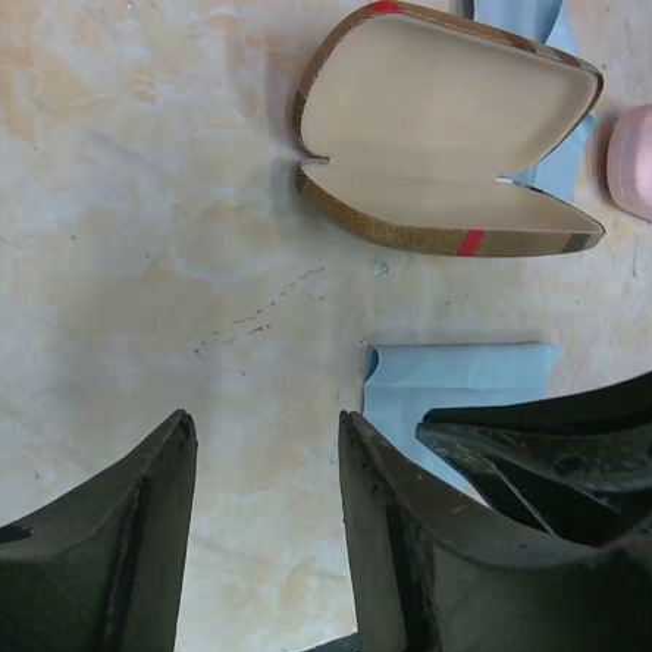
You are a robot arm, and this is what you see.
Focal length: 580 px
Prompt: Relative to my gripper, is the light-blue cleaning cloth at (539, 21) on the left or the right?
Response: right

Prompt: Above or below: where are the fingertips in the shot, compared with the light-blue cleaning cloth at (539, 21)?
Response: In the shot, the fingertips are below the light-blue cleaning cloth at (539, 21).

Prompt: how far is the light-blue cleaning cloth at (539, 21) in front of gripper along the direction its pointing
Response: Close to 0.261 metres.

